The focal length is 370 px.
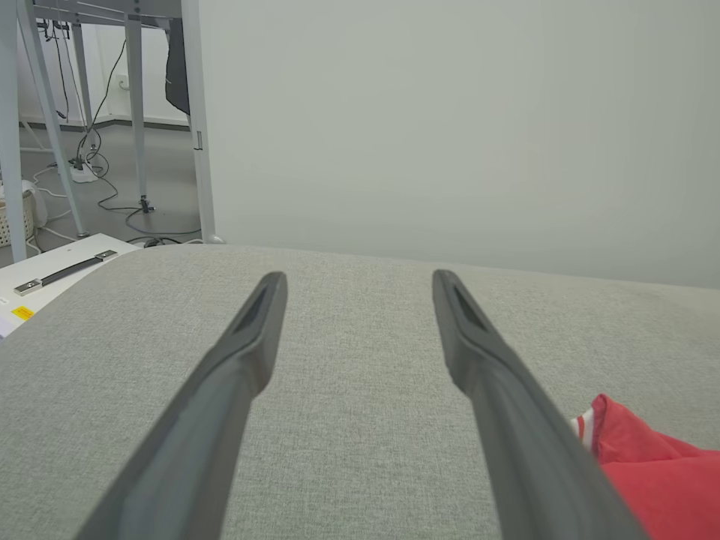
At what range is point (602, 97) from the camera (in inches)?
21.43

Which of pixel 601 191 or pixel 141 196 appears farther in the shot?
pixel 141 196

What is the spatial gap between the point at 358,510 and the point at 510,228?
56.3 cm

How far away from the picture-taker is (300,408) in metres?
0.250

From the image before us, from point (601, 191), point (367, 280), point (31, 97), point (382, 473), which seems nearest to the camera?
point (382, 473)

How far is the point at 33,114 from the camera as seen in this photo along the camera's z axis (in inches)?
70.61

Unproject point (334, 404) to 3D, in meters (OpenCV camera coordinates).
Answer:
(-0.018, 0.093, 0.255)

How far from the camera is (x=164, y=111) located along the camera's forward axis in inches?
88.06

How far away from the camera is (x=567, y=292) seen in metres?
0.439

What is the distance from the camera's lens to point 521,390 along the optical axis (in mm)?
73

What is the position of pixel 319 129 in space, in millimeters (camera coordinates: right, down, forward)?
(-67, -232, 593)

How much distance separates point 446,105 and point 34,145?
84.92 inches

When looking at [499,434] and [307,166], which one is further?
[307,166]

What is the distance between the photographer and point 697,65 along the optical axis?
515 millimetres

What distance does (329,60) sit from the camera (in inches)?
21.37

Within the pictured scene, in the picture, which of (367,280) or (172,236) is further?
(172,236)

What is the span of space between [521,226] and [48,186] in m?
1.698

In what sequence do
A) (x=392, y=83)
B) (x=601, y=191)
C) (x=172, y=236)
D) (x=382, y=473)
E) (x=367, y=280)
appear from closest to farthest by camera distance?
(x=382, y=473) < (x=367, y=280) < (x=392, y=83) < (x=601, y=191) < (x=172, y=236)

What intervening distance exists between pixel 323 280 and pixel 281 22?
1.337 ft

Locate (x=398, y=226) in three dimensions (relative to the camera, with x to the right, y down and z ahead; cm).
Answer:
(6.9, -7.9, 66.6)

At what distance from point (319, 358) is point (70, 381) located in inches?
7.08

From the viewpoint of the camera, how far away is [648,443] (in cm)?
22.1

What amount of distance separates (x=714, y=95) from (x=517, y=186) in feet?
1.004
